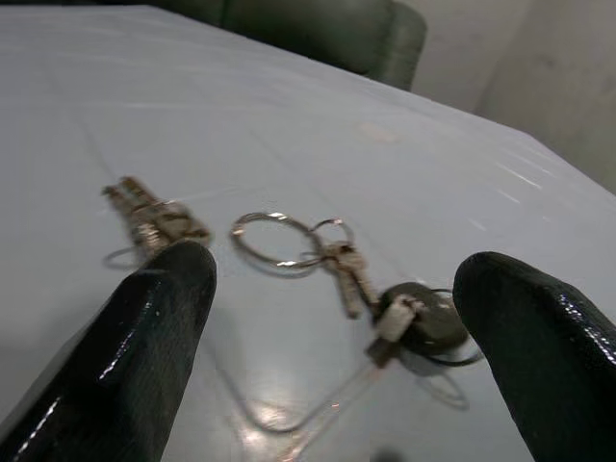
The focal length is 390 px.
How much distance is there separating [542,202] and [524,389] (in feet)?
1.200

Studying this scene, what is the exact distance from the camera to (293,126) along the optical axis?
0.337 metres

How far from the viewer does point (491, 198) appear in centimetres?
34.4

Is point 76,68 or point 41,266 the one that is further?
point 76,68

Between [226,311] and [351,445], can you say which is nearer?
[351,445]

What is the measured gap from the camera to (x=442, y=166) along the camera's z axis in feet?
1.251

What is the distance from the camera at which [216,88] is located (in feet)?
1.190

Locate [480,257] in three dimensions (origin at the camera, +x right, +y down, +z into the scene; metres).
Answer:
(0.041, 0.007, 0.095)

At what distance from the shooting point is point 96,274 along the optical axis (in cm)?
12.8

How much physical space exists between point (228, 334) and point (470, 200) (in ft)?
0.838

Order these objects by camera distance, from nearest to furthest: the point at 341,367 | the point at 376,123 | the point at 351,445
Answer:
the point at 351,445
the point at 341,367
the point at 376,123

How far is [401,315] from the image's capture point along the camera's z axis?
0.478 ft

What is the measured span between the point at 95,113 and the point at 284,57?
46.3 cm

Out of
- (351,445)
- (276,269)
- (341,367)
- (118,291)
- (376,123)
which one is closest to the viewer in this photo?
(118,291)

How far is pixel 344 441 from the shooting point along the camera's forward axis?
4.21 inches

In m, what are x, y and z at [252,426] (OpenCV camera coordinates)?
(-0.016, 0.052, 0.102)

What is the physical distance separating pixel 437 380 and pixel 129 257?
11.8cm

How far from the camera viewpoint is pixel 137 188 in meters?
0.171

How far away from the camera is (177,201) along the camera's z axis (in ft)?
0.581

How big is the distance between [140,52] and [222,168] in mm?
251

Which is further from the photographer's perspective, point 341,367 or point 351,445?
point 341,367

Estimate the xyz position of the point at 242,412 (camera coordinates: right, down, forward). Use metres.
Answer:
(-0.019, 0.049, 0.104)

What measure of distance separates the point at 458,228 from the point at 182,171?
17.7 centimetres
